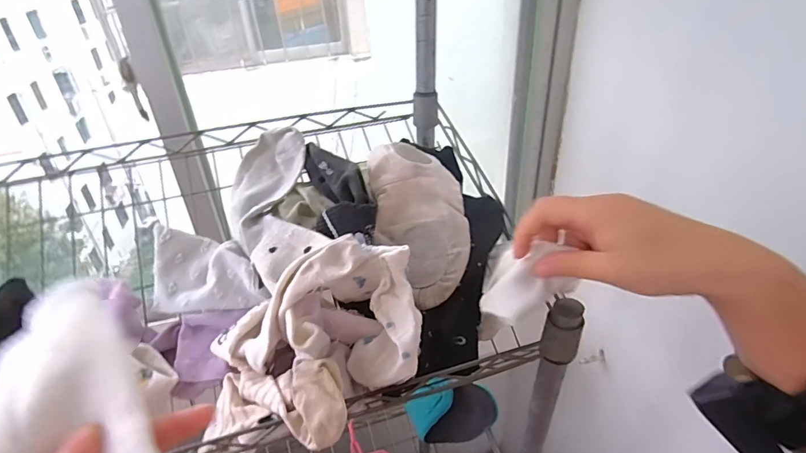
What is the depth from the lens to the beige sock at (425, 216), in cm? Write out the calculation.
Edge pixels: (399, 142), (436, 307)
Actual size parallel to the image plane ≈ 17.8 cm
Size in pixels = sqrt((436 - 399)^2 + (307 - 142)^2) = 169 px
Focal length ≈ 460 px
Distance from the camera = focal length * actual size / size in pixels = 460 * 17.8 / 169 = 48.4 cm
